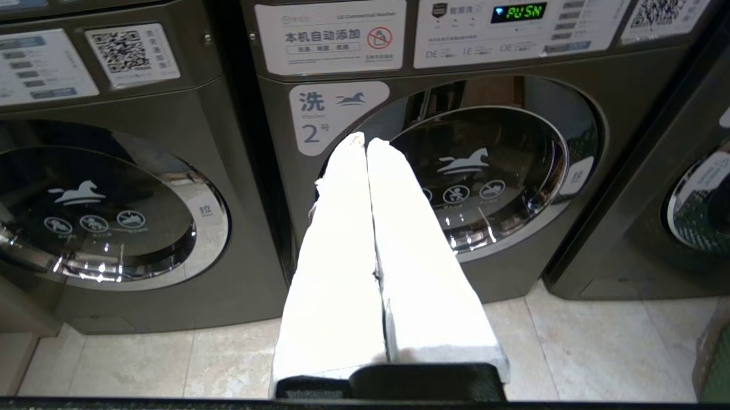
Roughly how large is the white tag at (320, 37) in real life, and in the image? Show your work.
True size ≈ 18.8 cm
Endpoints: (261, 40), (403, 34)
Apparent size = √((403 − 261)² + (40 − 34)²) = 142 px
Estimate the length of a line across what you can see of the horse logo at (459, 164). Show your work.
True size ≈ 8.0 cm
Endpoints: (438, 169), (482, 159)
Apparent size = √((482 − 438)² + (169 − 159)²) = 45 px
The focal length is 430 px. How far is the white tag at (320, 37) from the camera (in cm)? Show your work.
Depth = focal length × true size / apparent size = 430 × 18.8 / 142 = 56.9 cm
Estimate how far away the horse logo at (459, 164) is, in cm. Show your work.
Depth = focal length × true size / apparent size = 430 × 8.0 / 45 = 76.4 cm
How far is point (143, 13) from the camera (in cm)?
53.1
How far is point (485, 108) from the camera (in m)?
0.689
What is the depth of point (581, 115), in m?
0.709
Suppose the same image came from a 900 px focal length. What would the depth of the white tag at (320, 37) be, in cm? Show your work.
Depth = focal length × true size / apparent size = 900 × 18.8 / 142 = 119.2 cm
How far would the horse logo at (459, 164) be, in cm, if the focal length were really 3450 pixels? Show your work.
Depth = focal length × true size / apparent size = 3450 × 8.0 / 45 = 613.3 cm
